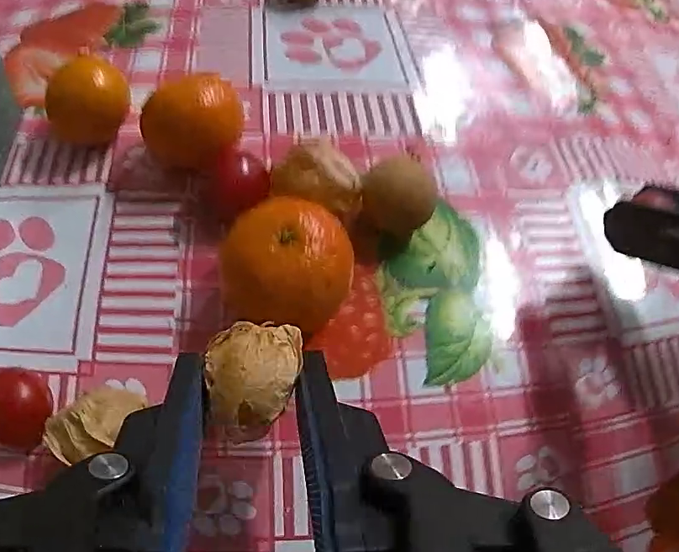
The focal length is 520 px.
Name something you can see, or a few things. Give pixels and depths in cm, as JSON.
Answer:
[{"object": "large orange", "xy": [289, 265], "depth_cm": 13.6}, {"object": "papery tan husk fruit", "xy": [253, 372], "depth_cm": 10.8}, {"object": "cherry tomato", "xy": [18, 406], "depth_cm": 11.9}, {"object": "brown round fruit", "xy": [398, 195], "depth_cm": 16.6}]

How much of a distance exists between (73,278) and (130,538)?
0.11 metres

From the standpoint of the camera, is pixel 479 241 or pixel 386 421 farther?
pixel 479 241

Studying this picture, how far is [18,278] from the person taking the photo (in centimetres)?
15.2

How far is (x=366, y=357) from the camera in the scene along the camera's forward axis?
6.25 inches

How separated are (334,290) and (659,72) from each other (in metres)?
0.28

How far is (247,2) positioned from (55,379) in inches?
8.18

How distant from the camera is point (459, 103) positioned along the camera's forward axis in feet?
0.72

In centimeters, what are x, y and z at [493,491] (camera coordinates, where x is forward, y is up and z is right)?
(14.3, -6.5, 4.8)

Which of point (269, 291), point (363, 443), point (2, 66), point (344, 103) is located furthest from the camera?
point (344, 103)

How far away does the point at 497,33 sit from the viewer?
25.6 cm

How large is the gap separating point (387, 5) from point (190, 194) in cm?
16.2

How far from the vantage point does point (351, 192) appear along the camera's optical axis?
0.17 metres

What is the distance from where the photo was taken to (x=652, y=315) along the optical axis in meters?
0.18

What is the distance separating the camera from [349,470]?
8.4 cm

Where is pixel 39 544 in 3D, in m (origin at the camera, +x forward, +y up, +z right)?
(0.056, -0.039, -0.039)

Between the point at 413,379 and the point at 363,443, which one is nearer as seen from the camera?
the point at 363,443

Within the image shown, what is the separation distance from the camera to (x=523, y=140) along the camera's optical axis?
215mm
